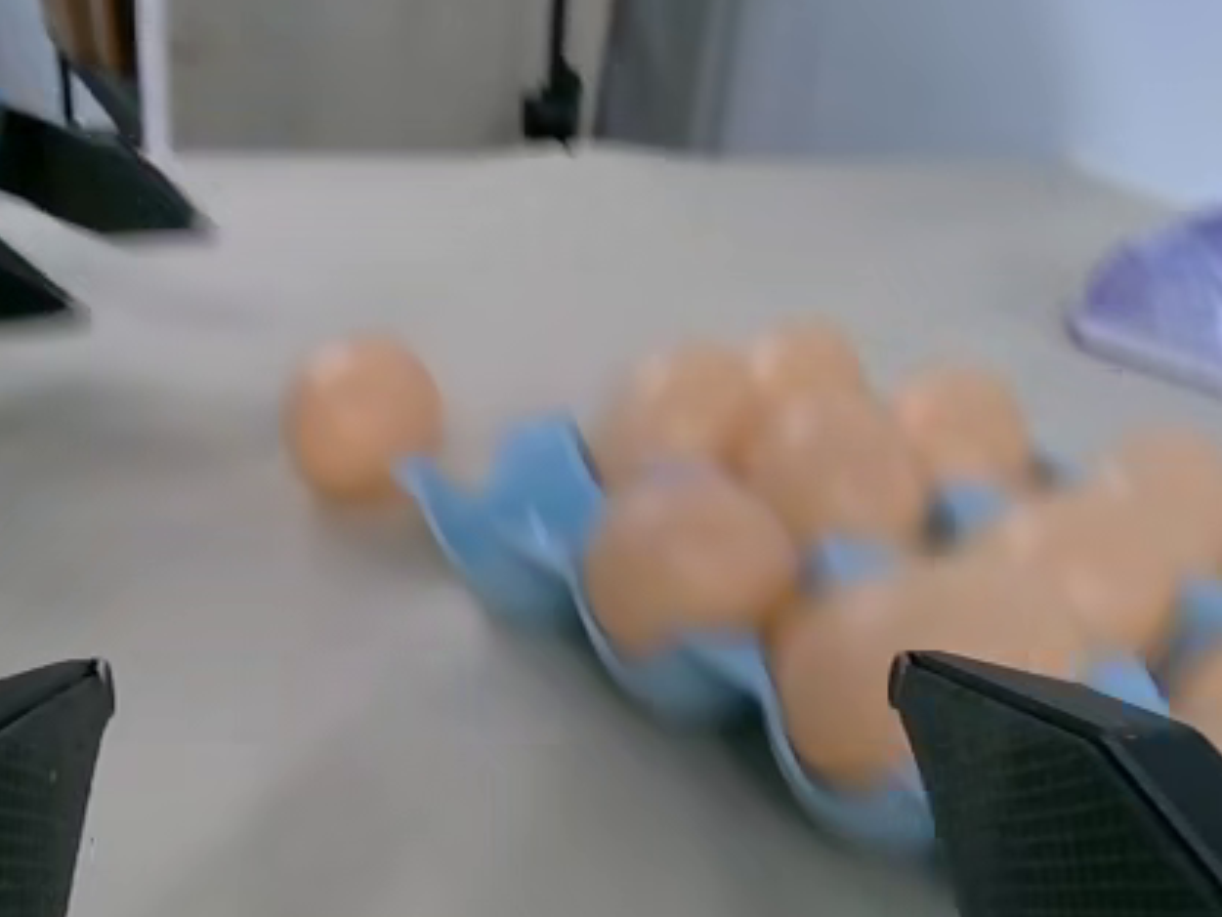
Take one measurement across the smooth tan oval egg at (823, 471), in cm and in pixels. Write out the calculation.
Physical span ~ 4.0 cm
Endpoints: (745, 471), (921, 471)
Span in pixels = 921 - 745 = 176 px
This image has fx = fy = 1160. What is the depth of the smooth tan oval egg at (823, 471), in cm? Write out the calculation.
Depth = focal length * physical span / span in pixels = 1160 * 4.0 / 176 = 26.4 cm
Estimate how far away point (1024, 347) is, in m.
0.499
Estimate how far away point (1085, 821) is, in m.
0.074
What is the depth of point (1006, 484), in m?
0.289
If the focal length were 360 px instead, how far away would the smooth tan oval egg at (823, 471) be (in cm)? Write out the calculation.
Depth = focal length * physical span / span in pixels = 360 * 4.0 / 176 = 8.2 cm
